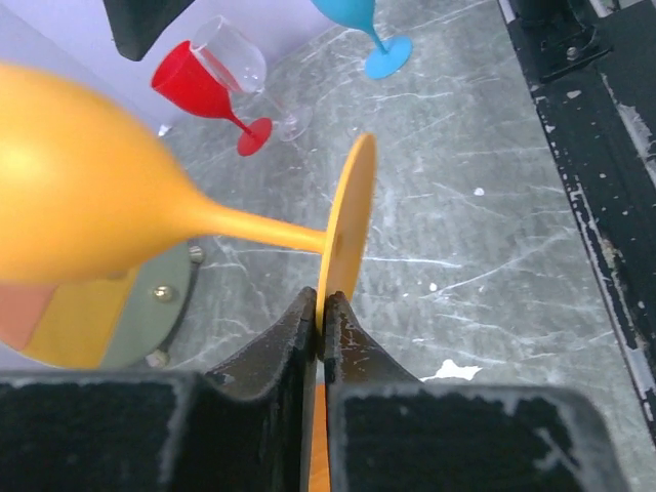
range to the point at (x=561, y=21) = 45.2 cm
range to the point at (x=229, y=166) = 73.2 cm
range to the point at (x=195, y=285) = 64.0 cm
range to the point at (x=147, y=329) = 55.9 cm
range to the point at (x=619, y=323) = 31.5 cm
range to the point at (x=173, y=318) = 58.9 cm
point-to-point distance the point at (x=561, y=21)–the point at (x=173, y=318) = 57.3 cm
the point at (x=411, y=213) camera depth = 47.1 cm
